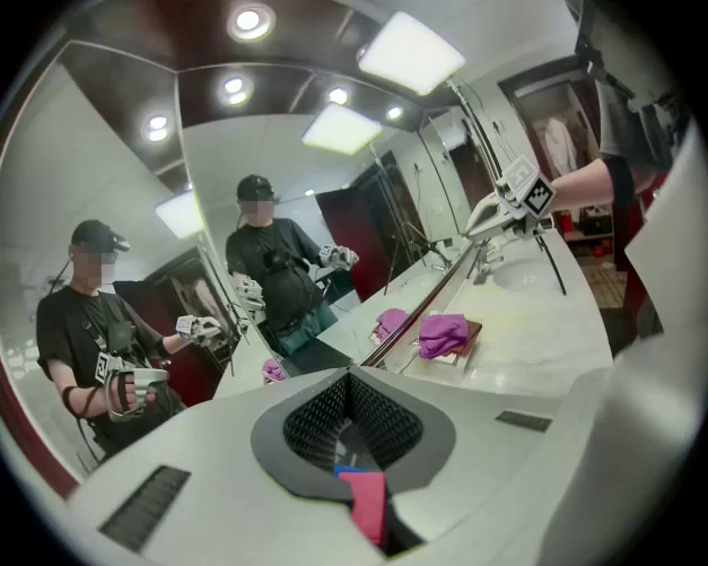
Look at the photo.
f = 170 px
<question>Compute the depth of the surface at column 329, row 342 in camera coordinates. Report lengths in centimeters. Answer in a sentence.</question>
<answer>Along the camera's viewing axis, the surface at column 329, row 342 is 88.7 cm out.</answer>
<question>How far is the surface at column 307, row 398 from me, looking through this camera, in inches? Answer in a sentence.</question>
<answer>The camera is separated from the surface at column 307, row 398 by 2.7 in.</answer>
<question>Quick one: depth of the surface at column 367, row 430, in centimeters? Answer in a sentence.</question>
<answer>From the lens, the surface at column 367, row 430 is about 8.0 cm away.</answer>
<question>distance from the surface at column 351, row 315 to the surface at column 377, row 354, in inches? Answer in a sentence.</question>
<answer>Measured in 3D, the distance from the surface at column 351, row 315 to the surface at column 377, row 354 is 25.1 in.</answer>
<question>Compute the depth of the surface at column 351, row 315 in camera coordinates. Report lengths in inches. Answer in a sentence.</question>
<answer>In camera coordinates, the surface at column 351, row 315 has a depth of 43.3 in.</answer>
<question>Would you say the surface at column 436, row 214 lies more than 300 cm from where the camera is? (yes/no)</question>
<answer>no</answer>
